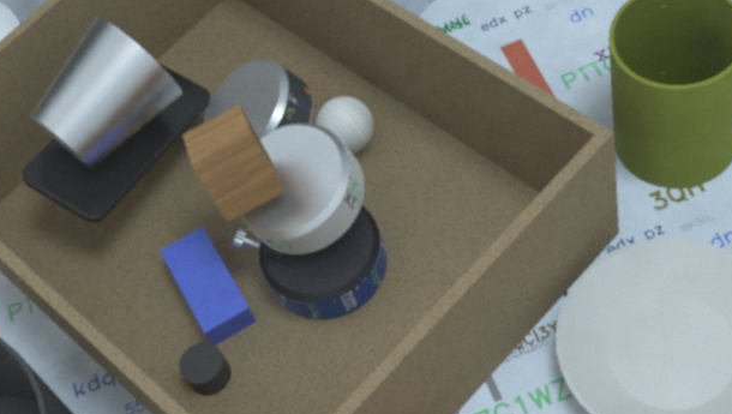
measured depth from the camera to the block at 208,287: 86.7 cm
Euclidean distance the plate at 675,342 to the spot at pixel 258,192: 28.2 cm
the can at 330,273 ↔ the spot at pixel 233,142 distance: 12.0 cm
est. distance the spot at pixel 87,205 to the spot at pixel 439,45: 26.7 cm
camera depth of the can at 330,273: 83.7 cm
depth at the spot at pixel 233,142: 77.5 cm
